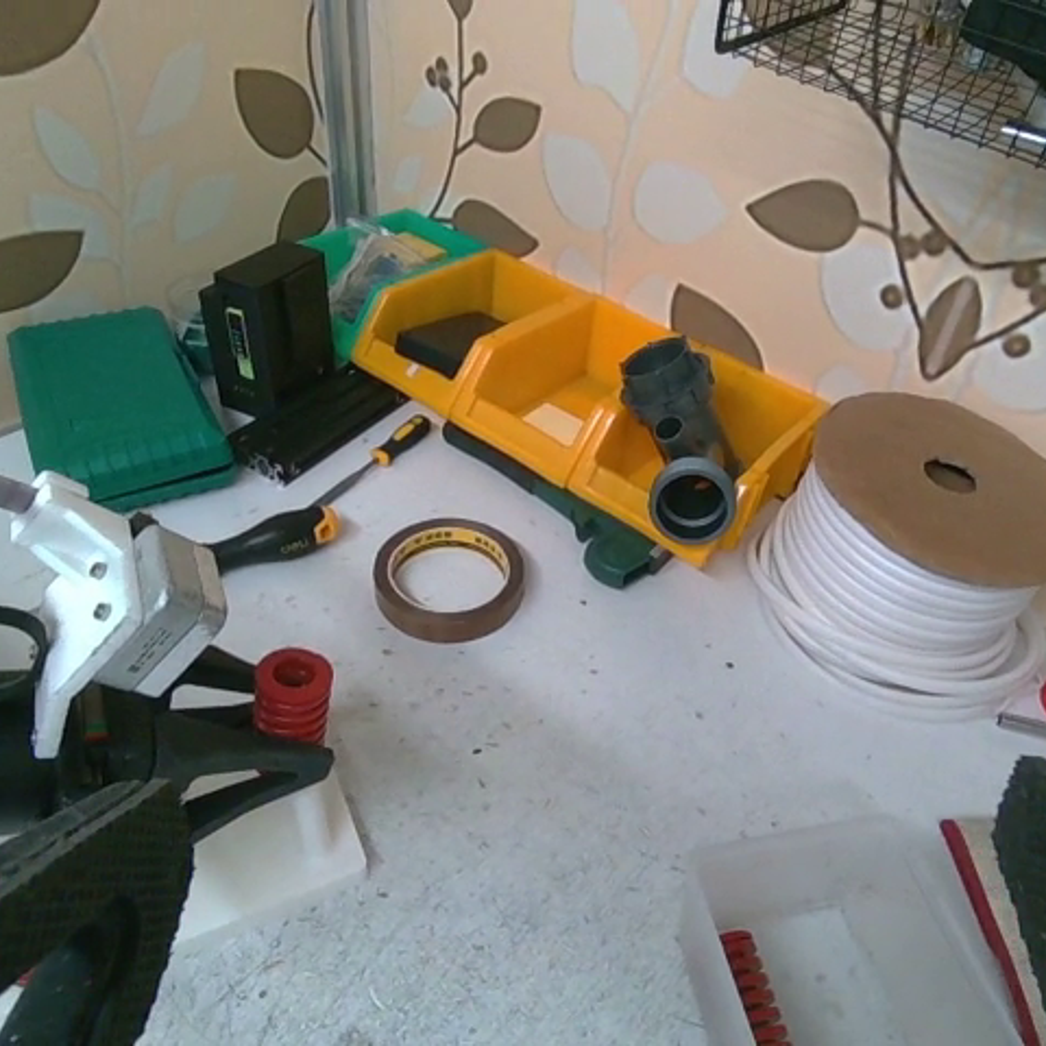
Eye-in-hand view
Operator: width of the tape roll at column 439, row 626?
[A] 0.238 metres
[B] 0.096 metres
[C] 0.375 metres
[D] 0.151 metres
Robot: [B] 0.096 metres
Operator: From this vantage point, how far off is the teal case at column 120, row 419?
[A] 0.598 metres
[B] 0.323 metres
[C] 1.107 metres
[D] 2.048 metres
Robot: [A] 0.598 metres
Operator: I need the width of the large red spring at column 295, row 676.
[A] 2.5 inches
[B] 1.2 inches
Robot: [B] 1.2 inches
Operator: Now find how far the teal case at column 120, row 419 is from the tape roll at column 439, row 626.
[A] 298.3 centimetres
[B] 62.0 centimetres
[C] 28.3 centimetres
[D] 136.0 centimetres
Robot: [C] 28.3 centimetres
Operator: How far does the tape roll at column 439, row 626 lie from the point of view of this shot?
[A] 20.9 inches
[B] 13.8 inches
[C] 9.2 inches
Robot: [A] 20.9 inches
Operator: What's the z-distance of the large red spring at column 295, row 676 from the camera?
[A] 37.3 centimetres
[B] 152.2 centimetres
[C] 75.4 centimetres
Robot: [A] 37.3 centimetres
